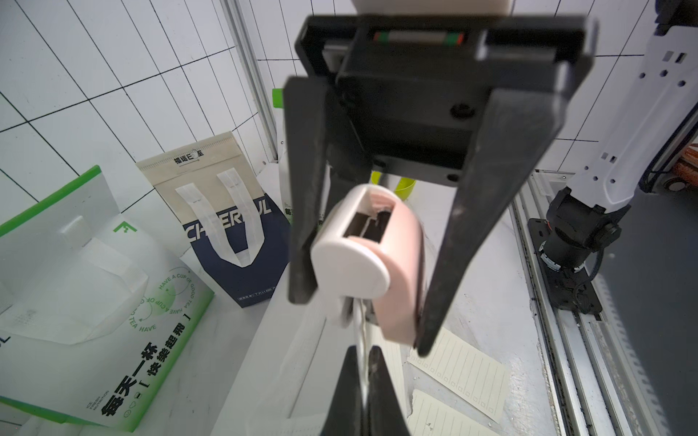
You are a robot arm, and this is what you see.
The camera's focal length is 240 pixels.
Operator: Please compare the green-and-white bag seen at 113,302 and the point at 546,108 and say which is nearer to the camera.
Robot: The point at 546,108
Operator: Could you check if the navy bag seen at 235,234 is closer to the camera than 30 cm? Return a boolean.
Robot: False
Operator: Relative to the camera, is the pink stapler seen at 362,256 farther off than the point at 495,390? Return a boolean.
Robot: False
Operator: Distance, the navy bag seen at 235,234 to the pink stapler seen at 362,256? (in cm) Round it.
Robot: 35 cm
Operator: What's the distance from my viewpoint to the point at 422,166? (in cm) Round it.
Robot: 12 cm
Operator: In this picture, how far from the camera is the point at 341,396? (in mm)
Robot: 70 mm
